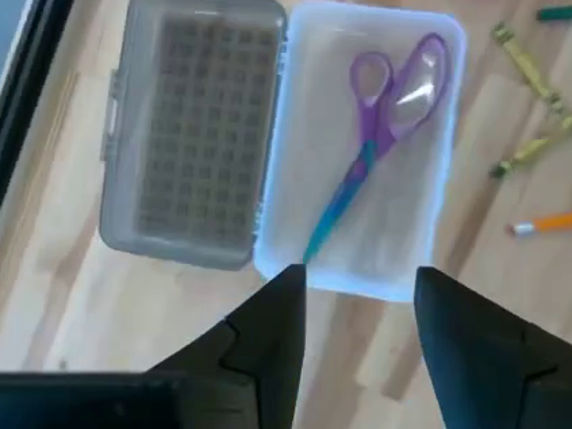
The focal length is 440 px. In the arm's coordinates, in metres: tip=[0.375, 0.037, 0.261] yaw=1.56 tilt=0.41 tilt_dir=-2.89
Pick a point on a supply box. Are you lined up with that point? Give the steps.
Supply box: pixel (311, 115)
Where the gripper would land: (375, 250)
Offset right in the image ≈ -0.052 m
Offset up in the image ≈ 0.111 m
Image right, in the arm's axes = (cos(yaw), sin(yaw)) = (cos(1.56), sin(1.56)) = (0.011, 1.000)
Image up, in the arm's axes = (-sin(yaw), cos(yaw)) = (-1.000, 0.011)
Move = offset right × image right + offset up × image up = -0.052 × (0.011, 1.000) + 0.111 × (-1.000, 0.011) = (-0.112, -0.051) m
Target = tip + move = (0.375, 0.037) + (-0.112, -0.051) = (0.263, -0.014) m
Length of the move = √((-0.112)² + (-0.051)²) = 0.123 m
Lined up (within 0.02 m)? 0.123 ≥ 0.02, so no
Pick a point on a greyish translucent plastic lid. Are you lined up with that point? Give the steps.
Greyish translucent plastic lid: pixel (192, 122)
Where the gripper would land: (375, 250)
Offset right in the image ≈ -0.155 m
Offset up in the image ≈ 0.110 m
Image right, in the arm's axes = (cos(yaw), sin(yaw)) = (cos(1.56), sin(1.56)) = (0.011, 1.000)
Image up, in the arm's axes = (-sin(yaw), cos(yaw)) = (-1.000, 0.011)
Move = offset right × image right + offset up × image up = -0.155 × (0.011, 1.000) + 0.110 × (-1.000, 0.011) = (-0.112, -0.154) m
Target = tip + move = (0.375, 0.037) + (-0.112, -0.154) = (0.263, -0.117) m
Length of the move = √((-0.112)² + (-0.154)²) = 0.190 m
Lined up (within 0.02 m)? 0.190 ≥ 0.02, so no
